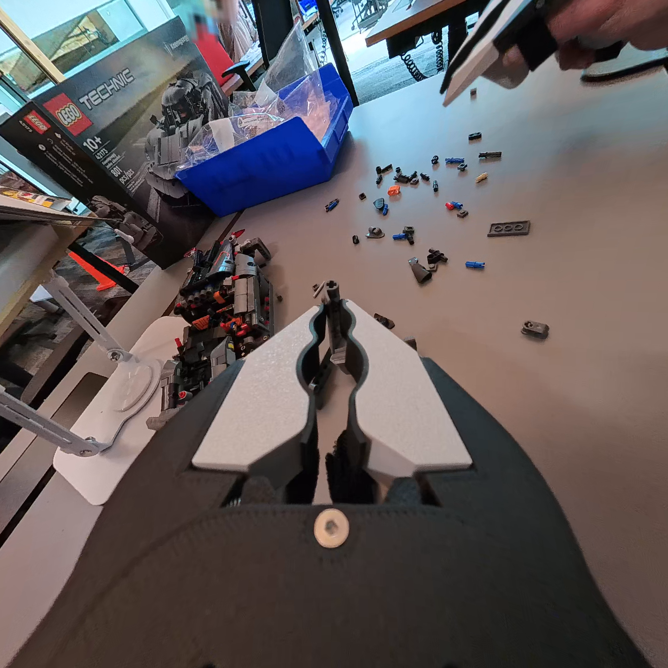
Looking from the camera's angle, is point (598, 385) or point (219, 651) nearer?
point (219, 651)

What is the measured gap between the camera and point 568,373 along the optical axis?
0.179 m

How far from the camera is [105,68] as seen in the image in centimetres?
42.9

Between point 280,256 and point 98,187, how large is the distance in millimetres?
313

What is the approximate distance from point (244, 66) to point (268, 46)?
19.1 centimetres

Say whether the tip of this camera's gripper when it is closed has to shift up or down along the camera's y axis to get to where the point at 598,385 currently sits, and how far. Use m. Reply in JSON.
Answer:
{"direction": "down", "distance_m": 0.047}

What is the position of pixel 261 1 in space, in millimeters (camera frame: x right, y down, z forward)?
(-418, -1917, 1614)

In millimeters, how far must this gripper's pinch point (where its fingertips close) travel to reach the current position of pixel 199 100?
682

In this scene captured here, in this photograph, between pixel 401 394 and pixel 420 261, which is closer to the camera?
pixel 401 394

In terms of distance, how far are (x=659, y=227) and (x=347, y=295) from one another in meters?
0.247

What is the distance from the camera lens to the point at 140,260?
297.2 cm

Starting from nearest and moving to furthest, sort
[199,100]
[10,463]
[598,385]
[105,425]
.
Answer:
[598,385] < [105,425] < [10,463] < [199,100]

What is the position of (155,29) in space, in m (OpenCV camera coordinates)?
(-0.318, -0.543, 0.500)

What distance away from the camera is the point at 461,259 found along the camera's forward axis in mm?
265

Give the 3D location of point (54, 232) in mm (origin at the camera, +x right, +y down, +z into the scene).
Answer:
(-299, -108, 300)

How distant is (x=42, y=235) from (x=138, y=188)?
236 millimetres

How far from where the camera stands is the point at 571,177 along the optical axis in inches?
10.38

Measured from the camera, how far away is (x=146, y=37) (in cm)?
48.6

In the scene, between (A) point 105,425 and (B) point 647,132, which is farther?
(A) point 105,425

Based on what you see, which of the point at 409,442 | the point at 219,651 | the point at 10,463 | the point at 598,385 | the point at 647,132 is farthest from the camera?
the point at 10,463

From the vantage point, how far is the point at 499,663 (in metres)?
0.036

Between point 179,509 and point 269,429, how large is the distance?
2.4cm

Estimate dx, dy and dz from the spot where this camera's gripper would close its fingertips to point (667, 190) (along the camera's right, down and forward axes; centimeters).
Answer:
(25.9, -9.7, 6.7)

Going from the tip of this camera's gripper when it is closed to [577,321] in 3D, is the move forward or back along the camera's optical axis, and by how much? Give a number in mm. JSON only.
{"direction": "forward", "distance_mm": 42}

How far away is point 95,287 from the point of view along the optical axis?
10.103 feet

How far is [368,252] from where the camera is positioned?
0.327 meters

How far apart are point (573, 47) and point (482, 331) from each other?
29.7 cm
